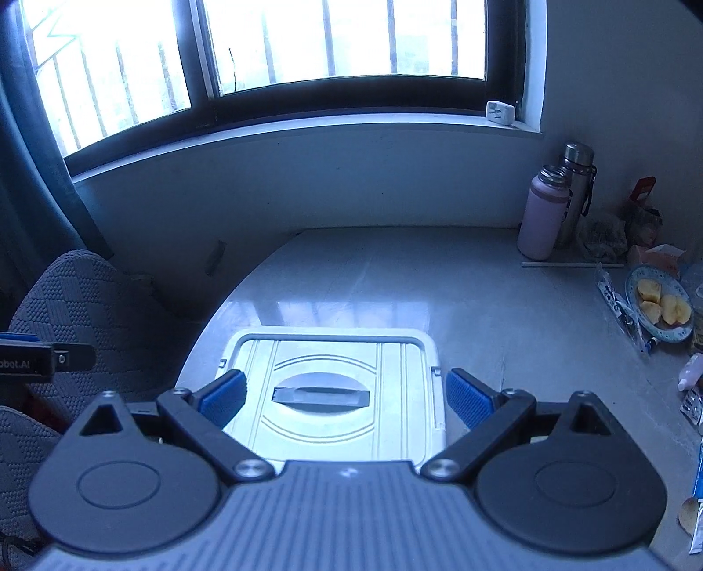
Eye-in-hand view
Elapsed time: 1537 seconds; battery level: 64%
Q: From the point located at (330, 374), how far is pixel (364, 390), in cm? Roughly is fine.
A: about 5 cm
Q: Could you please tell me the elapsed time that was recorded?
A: 1537 seconds
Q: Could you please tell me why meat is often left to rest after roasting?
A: Resting lets the juices settle back through the meat, so less is lost when it is carved.
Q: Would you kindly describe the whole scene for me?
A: This is an indoor scene with a smooth table beneath a barred window, seen past the dark parts of a robot in the foreground. A pale lidded container sits on the table, with bottles, a plate of food and assorted small items along the right side. A curtain and covered seating are on the left, and the light has a bluish tint.
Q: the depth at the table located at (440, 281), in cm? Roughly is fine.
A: about 58 cm
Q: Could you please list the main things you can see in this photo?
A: I can see a table with a lidded container, two bottles, a plate of food and some small clutter, along with a window, a curtain, covered chairs and parts of a robot.
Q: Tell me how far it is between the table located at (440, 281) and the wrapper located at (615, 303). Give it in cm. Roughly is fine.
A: about 36 cm
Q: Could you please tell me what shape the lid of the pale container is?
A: Rectangular with rounded corners
